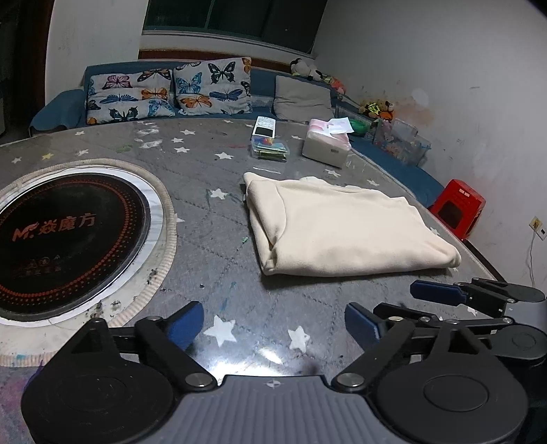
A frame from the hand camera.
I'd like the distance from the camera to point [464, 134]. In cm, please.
156.1 cm.
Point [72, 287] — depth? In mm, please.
169 mm.
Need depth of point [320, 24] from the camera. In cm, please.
260.1 cm.
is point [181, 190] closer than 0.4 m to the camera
Yes.
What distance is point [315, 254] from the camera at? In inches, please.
9.1 in.
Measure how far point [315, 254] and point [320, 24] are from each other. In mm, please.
3560 mm.
